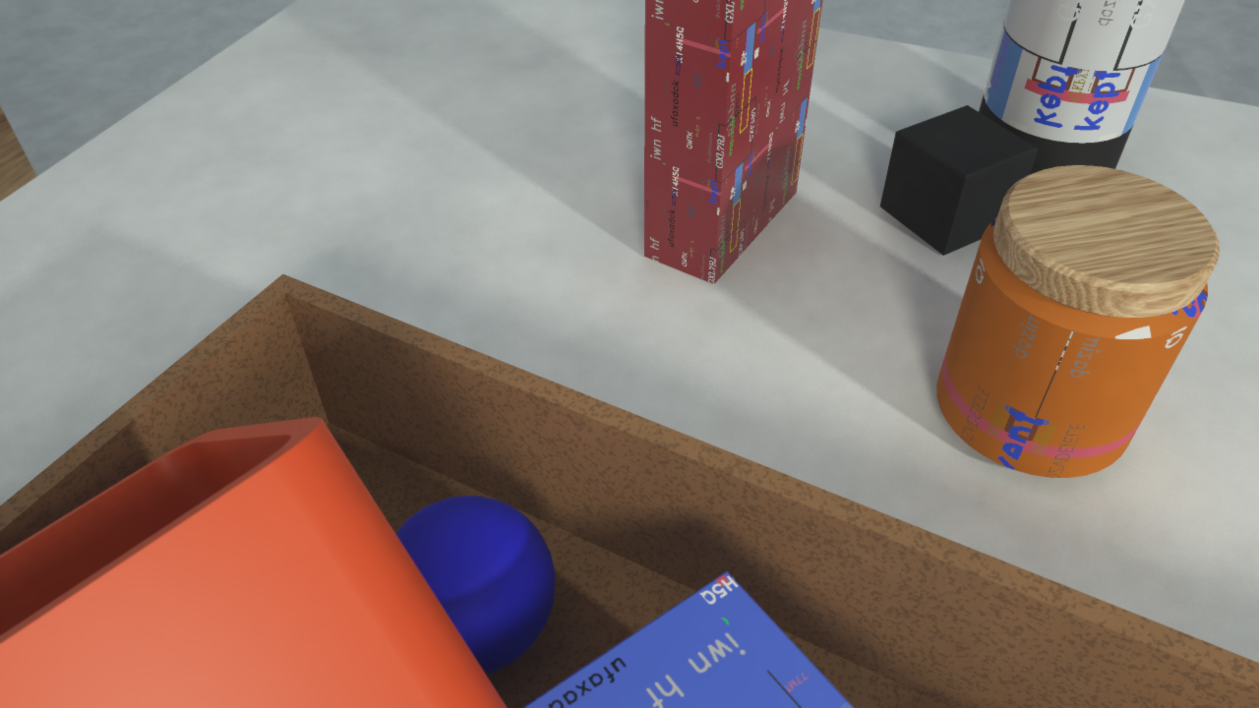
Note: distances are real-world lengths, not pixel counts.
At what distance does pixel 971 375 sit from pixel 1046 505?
5.9 cm

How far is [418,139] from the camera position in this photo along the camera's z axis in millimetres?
565

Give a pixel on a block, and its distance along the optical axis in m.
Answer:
(953, 176), 0.458 m

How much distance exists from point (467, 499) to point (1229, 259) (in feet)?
1.311

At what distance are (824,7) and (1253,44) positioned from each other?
94.1 cm

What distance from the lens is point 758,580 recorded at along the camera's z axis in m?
0.324

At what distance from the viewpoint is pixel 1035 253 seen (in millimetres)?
329

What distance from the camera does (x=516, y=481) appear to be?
36.1cm

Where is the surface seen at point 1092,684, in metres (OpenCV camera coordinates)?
(0.131, 0.094, 0.275)

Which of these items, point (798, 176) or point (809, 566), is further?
point (798, 176)

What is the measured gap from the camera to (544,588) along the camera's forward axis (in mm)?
307

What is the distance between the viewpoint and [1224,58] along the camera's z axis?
6.923ft

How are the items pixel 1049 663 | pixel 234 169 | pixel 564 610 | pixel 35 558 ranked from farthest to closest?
1. pixel 234 169
2. pixel 564 610
3. pixel 1049 663
4. pixel 35 558

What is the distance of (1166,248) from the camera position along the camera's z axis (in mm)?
329

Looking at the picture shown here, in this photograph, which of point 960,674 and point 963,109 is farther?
point 963,109

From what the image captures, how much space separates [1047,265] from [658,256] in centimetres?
20.0

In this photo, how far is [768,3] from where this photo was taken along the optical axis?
1.306 ft

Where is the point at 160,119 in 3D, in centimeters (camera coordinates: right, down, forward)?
(-28.1, -14.0, 58.3)
